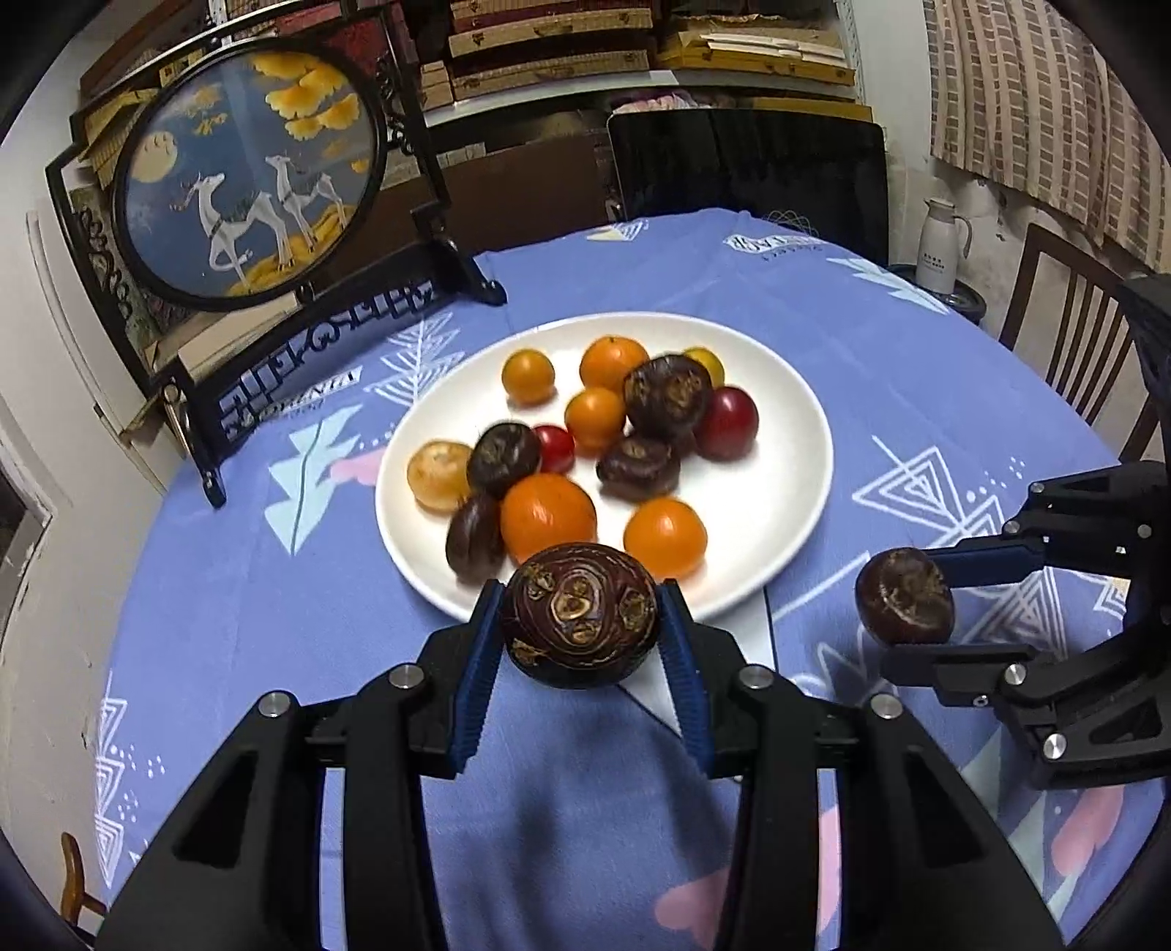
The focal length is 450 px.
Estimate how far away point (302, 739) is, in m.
0.061
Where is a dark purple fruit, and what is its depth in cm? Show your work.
Location: (579, 615)
Edges: (499, 615), (656, 615)
Size in the image = 656 - 499 = 157 px
Actual size ≈ 3.9 cm
Distance = focal length × actual size / size in the image = 450 × 3.9 / 157 = 11.2 cm
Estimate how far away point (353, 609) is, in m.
0.226
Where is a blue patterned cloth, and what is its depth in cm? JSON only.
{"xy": [583, 833], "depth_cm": 13.3}
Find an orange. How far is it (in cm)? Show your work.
Location: (547, 510)
Edges: (500, 526), (591, 499)
Size in the image = √((591 - 500)² + (526 - 499)²) = 95 px
Actual size ≈ 4.3 cm
Distance = focal length × actual size / size in the image = 450 × 4.3 / 95 = 20.4 cm
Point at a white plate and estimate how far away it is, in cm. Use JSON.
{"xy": [762, 503], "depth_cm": 22.0}
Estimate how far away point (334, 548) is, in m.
0.261
